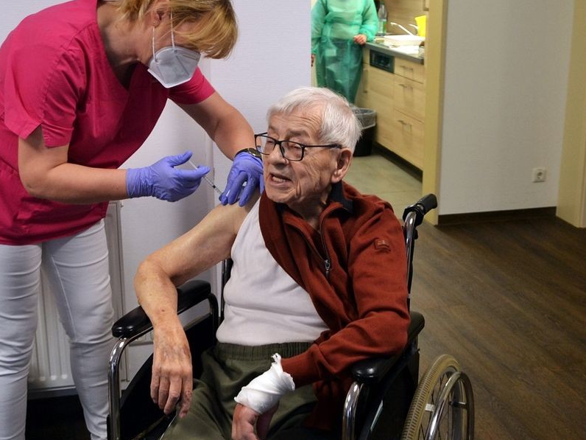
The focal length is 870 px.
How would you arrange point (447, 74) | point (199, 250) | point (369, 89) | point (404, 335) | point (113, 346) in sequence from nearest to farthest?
1. point (404, 335)
2. point (199, 250)
3. point (113, 346)
4. point (447, 74)
5. point (369, 89)

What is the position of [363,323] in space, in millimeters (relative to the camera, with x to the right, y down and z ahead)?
(121, 178, 1507)

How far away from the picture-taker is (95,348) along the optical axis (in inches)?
81.0

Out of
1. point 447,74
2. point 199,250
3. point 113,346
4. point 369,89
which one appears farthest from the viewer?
point 369,89

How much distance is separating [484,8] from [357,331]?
280cm

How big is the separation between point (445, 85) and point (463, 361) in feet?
5.18

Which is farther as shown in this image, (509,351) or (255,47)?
(509,351)

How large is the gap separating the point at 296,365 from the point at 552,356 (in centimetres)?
163

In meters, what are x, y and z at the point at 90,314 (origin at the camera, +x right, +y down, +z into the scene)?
(-0.48, 0.22, 2.02)

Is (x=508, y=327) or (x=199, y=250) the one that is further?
(x=508, y=327)

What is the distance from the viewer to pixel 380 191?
15.8 feet

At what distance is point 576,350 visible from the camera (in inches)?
116

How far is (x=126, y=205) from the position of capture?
239 cm

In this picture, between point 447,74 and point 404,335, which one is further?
point 447,74

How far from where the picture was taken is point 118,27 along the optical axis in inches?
67.3

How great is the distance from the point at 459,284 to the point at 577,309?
466mm

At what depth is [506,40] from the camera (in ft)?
13.2

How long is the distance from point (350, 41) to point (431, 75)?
5.27 feet

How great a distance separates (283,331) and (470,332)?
157 centimetres

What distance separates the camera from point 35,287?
1.92 metres

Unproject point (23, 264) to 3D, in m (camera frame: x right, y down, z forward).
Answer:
(-0.59, 0.10, 1.86)

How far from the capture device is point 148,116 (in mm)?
1907

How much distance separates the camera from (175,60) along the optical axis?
5.60ft
